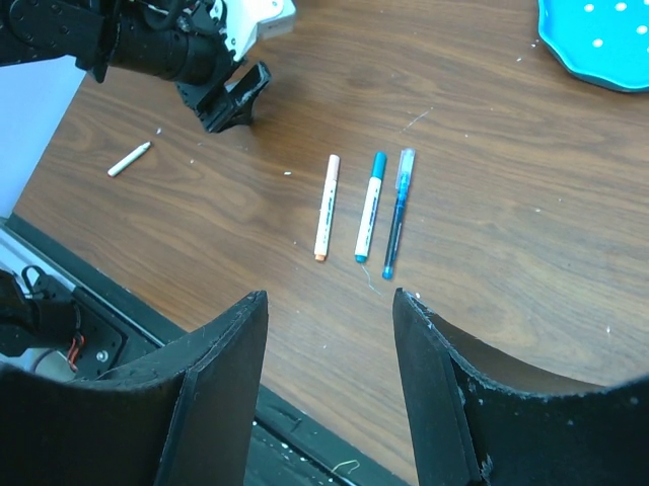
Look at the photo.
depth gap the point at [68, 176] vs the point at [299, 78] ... 0.118 m
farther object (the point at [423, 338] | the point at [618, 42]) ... the point at [618, 42]
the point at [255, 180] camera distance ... 0.496 m
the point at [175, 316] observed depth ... 0.493 m
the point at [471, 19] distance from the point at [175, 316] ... 0.491 m
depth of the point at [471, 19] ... 0.442 m
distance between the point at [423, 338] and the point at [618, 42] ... 0.430 m
